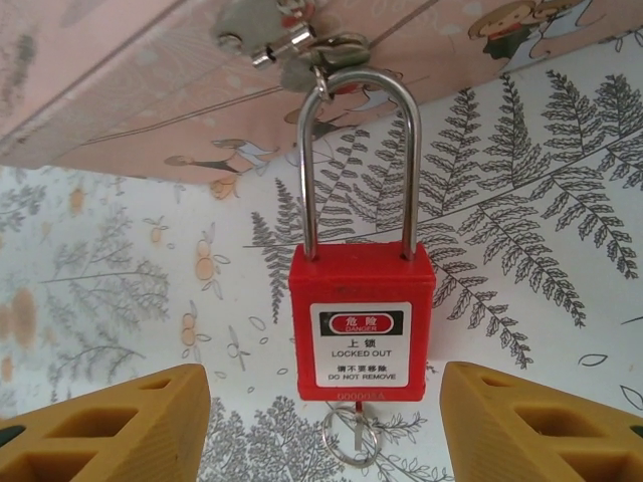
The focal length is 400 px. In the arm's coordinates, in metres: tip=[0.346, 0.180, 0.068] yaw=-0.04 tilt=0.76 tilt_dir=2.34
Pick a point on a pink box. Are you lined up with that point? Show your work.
Pink box: pixel (121, 90)
Where the gripper would land if it went straight down: (369, 362)
Gap right in the image ≈ -0.039 m
Gap up in the image ≈ 0.071 m
Image right, in the arm's axes = (cos(yaw), sin(yaw)) = (cos(-0.04), sin(-0.04)) = (0.999, -0.040)
Image up, in the arm's axes = (-sin(yaw), cos(yaw)) = (0.040, 0.999)
Move = gap right × image right + gap up × image up = -0.039 × (0.999, -0.040) + 0.071 × (0.040, 0.999) = (-0.036, 0.072) m
New position = tip + move = (0.346, 0.180) + (-0.036, 0.072) = (0.310, 0.252) m
Length of the move = √((-0.036)² + 0.072²) = 0.080 m
Lined up (within 0.02 m)? 0.080 ≥ 0.02, so no
